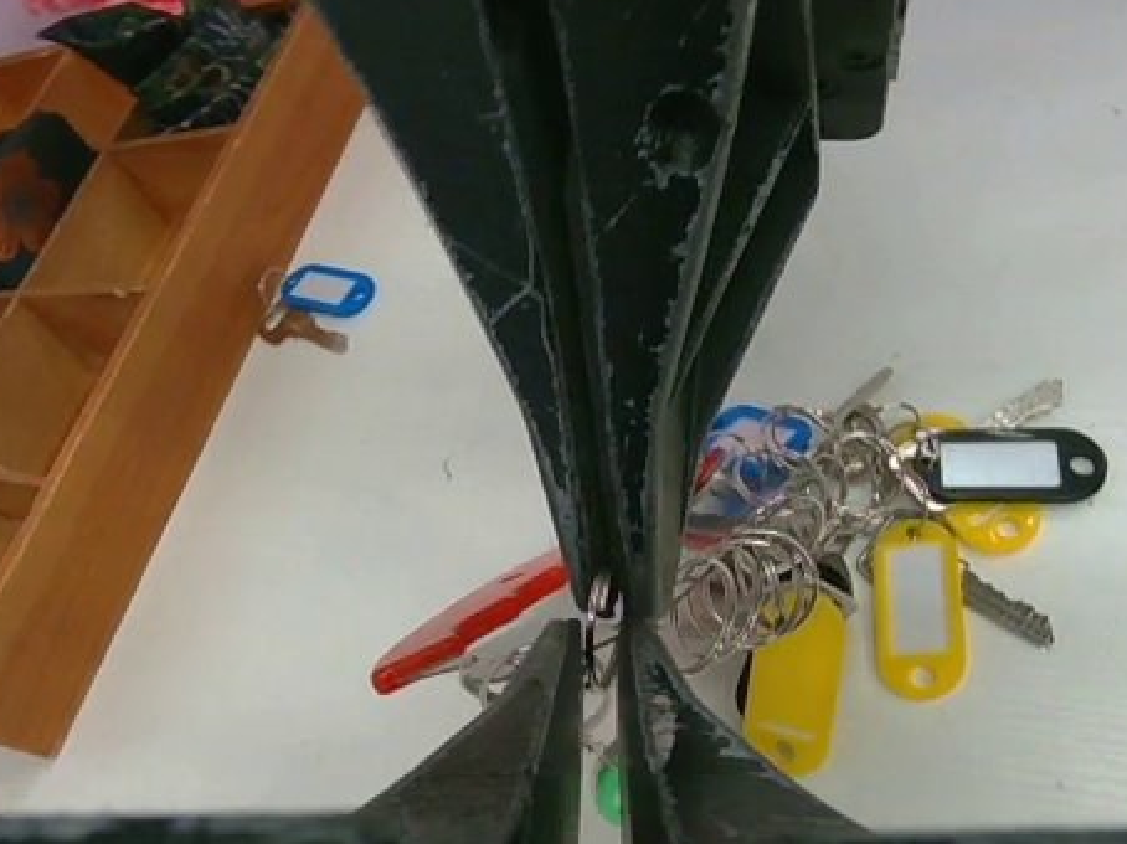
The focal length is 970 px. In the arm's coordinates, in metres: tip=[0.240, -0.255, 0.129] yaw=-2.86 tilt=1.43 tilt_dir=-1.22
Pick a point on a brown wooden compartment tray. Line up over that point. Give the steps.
Brown wooden compartment tray: at (43, 410)
Going straight down, the gripper lands at: (598, 639)
Offset right in the picture ≈ -0.298 m
Offset up in the picture ≈ 0.190 m
Picture right, in the arm's axes = (cos(yaw), sin(yaw)) = (cos(-2.86), sin(-2.86)) = (-0.961, -0.278)
Picture up, in the arm's axes = (-sin(yaw), cos(yaw)) = (0.278, -0.961)
Move = offset right * picture right + offset up * picture up = -0.298 * (-0.961, -0.278) + 0.190 * (0.278, -0.961) = (0.339, -0.100) m
New position = tip + move = (0.240, -0.255) + (0.339, -0.100) = (0.579, -0.355) m
Length of the move = sqrt(0.339^2 + (-0.100)^2) = 0.353 m
Already lined up (within 0.02 m)? 0.353 >= 0.02, so no
